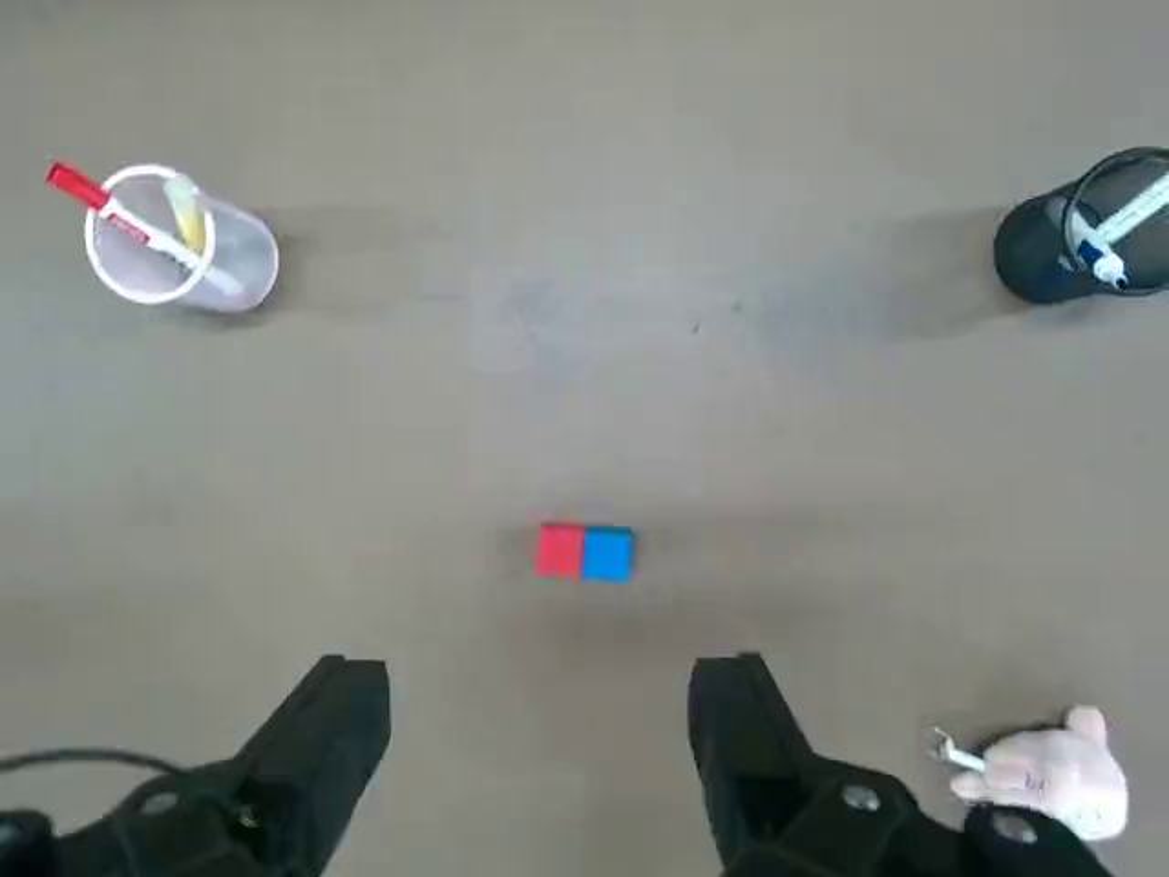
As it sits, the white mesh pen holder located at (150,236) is 8.2 cm tall.
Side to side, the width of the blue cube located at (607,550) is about 3.7 cm.
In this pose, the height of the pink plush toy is 6.3 cm.
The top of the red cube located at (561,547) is 3.5 cm above the tabletop.
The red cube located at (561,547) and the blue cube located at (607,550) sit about 3.4 cm from each other.
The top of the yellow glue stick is 8.3 cm above the tabletop.
